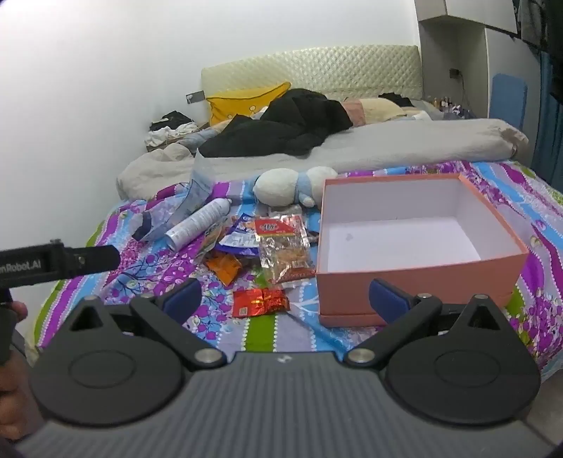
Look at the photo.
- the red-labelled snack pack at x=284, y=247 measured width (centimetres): 10
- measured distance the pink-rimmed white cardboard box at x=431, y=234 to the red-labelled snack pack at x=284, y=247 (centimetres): 33
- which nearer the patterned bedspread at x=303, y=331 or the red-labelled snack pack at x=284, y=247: patterned bedspread
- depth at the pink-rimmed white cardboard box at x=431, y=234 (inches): 21
